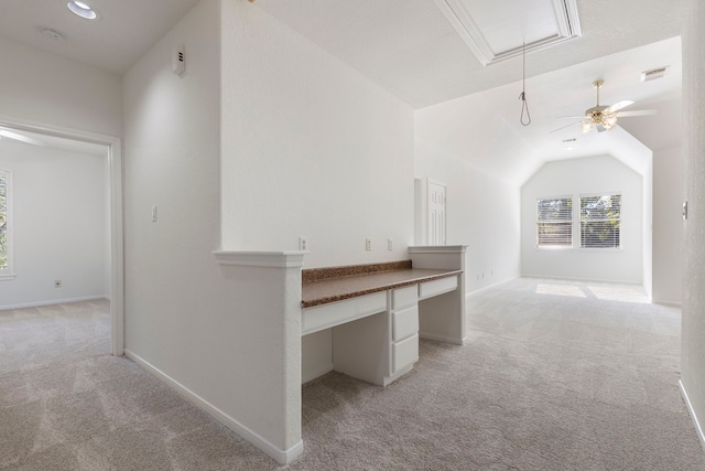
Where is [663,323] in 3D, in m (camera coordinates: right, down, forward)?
(3.90, 1.10, 4.19)

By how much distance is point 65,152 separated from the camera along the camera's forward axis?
586 centimetres

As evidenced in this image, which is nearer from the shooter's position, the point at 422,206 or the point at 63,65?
the point at 63,65

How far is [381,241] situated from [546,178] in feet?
25.8

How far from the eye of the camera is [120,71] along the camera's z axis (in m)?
2.94

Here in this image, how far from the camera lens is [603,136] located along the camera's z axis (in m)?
6.64

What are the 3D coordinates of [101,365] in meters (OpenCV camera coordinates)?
(-2.13, 1.11, 2.84)

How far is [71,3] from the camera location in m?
2.12

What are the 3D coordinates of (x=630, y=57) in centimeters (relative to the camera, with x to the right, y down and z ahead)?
(299, -190, 359)

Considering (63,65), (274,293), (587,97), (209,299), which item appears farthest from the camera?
(587,97)

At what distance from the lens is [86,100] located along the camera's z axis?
282 centimetres

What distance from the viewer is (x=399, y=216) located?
3.65 metres

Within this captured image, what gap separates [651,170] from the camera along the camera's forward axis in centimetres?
568

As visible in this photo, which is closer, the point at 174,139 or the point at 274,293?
the point at 274,293

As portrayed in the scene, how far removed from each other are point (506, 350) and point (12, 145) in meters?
7.63

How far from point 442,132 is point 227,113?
155 inches

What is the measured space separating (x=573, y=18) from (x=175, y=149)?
293cm

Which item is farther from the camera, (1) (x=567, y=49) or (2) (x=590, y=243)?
(2) (x=590, y=243)

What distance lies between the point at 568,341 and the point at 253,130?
12.0 ft

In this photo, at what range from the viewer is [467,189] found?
659 cm

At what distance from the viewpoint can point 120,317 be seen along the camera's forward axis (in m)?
3.06

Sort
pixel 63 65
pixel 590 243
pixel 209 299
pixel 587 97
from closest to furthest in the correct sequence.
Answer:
1. pixel 209 299
2. pixel 63 65
3. pixel 587 97
4. pixel 590 243

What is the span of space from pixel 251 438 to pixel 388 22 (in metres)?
2.75
